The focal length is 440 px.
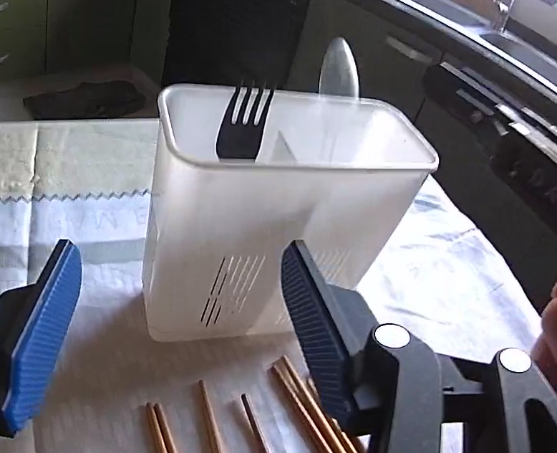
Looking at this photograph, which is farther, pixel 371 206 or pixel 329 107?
pixel 329 107

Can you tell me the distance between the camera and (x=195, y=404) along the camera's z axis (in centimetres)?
26.0

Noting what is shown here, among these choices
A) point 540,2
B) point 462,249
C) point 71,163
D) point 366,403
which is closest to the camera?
point 366,403

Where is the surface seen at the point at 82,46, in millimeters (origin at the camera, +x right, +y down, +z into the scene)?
(-808, -746, 1601)

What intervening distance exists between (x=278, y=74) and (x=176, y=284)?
1.10 metres

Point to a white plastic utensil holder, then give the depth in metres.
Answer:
(283, 216), 0.211 metres

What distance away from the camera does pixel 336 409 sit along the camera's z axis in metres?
0.08

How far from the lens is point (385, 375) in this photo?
81 mm

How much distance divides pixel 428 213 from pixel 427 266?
0.270ft

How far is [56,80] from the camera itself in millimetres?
1657

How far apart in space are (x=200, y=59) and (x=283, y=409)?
1.40 m

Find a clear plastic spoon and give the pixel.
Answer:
[340,71]

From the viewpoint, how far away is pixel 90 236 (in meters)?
0.32

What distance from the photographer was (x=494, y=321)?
0.39 metres

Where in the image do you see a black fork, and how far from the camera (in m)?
(245,120), 0.235 m

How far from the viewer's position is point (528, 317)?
0.40 metres

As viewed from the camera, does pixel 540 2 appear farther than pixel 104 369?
Yes

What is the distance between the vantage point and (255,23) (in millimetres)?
1216

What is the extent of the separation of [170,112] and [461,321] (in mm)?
315

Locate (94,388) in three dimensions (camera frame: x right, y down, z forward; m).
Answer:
(-0.106, 0.105, 0.243)
